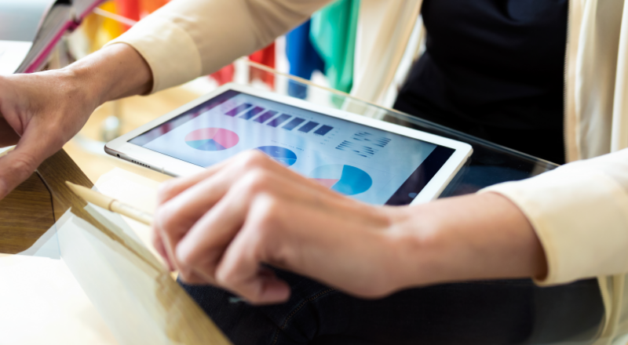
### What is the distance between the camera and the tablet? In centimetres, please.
41.9 centimetres

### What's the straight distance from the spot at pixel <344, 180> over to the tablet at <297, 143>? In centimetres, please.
5.4 centimetres

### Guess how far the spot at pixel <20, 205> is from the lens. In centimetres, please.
38.2 centimetres

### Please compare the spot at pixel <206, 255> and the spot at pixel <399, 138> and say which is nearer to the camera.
The spot at pixel <206, 255>

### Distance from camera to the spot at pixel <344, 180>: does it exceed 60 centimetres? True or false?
False

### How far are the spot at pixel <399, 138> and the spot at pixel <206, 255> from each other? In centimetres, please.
21.1 centimetres

